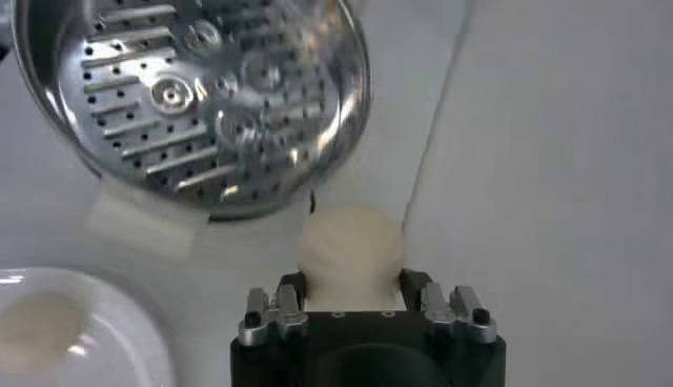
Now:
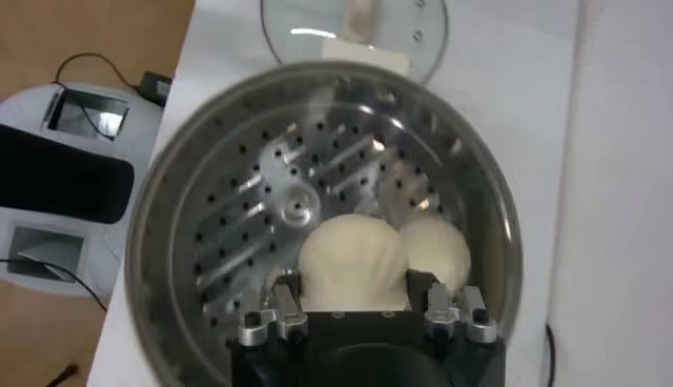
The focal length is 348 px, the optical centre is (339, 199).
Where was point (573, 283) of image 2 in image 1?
[421, 210]
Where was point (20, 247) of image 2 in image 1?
out of view
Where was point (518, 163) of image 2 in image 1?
[396, 110]
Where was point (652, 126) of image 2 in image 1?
[493, 114]
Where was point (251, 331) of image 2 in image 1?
on the gripper
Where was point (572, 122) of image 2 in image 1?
[441, 93]
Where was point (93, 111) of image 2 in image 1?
out of view
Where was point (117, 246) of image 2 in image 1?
out of view
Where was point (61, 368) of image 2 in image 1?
out of view
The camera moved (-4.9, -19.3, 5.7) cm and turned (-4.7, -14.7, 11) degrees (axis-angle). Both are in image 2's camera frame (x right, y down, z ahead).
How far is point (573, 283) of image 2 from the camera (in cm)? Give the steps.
Match in image 1: (421, 210)
Lens distortion: small
Corrected for the turn = (421, 210) rotated by (4.7, 14.7, -11) degrees = (521, 154)
Disparity in y = 154 - 283 = -129 px
Pixels from centre = 154 - 199 = -45 px
Depth = (focal length · move down - pixels from centre · move ahead) / disparity = (348 · (-19.3) - (-45) · 5.7) / (-129) = (-6716.4 - (-256.5)) / (-129) = -6459.9 / (-129) = 50.1 cm
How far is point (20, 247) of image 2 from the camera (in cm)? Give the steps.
Match in image 1: out of view, so can't triangulate
Depth by eye ≈ 88.0 cm
